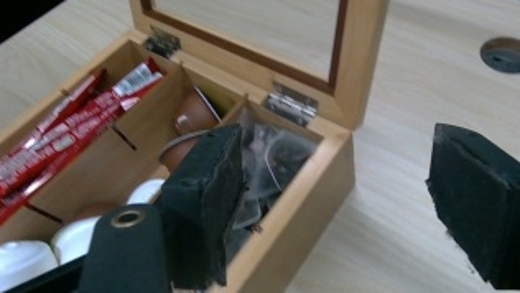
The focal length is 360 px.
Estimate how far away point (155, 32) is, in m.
0.304
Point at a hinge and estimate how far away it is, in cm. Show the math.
Position in the image: (287, 104)
Edge pixels: (286, 117), (297, 93)
Apparent span = √((297 - 286)² + (117 - 93)²) = 26 px
Actual span ≈ 1.8 cm
Distance from the camera = focal length · actual span / apparent span = 360 · 1.8 / 26 = 24.9 cm
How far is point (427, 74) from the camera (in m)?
0.336
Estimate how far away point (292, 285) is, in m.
0.245
